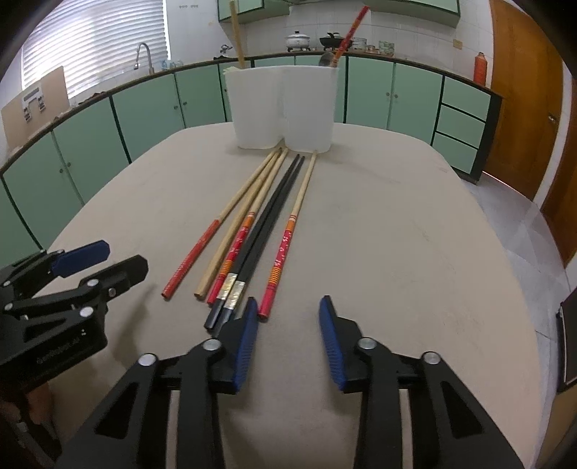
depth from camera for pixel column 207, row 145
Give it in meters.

0.340 meters

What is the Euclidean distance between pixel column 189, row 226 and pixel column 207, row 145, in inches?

8.8 inches

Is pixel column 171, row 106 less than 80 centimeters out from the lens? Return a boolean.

false

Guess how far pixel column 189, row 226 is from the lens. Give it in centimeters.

18.6 centimeters

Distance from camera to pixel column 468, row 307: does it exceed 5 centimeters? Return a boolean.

true

